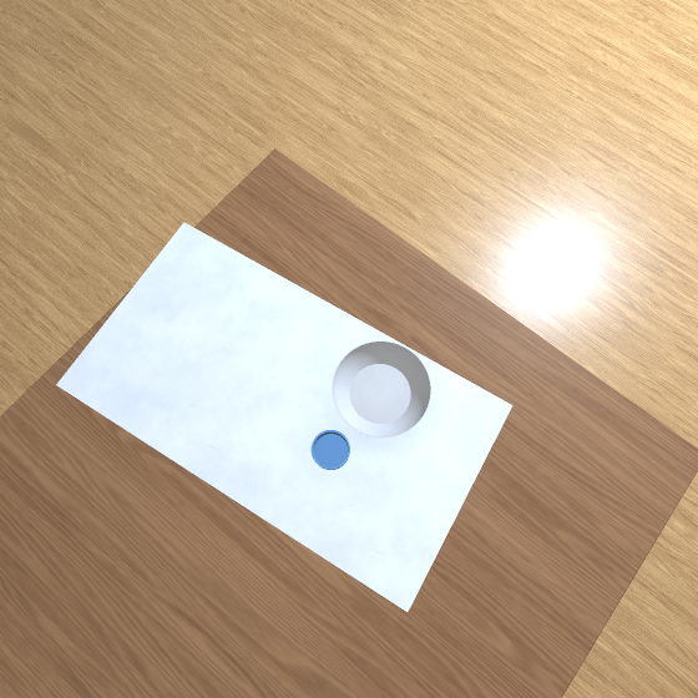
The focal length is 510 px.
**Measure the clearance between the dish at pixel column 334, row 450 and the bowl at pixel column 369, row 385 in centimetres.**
Roughly 1.6 centimeters

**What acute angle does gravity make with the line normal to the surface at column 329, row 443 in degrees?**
Roughly 1 deg

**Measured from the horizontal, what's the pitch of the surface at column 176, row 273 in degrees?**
Roughly 0 deg

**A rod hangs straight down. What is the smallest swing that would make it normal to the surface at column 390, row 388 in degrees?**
Roughly 0 deg

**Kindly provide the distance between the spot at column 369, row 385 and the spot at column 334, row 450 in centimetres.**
Roughly 10.0 centimeters

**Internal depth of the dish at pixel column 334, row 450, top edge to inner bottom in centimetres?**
Roughly 1.7 centimeters

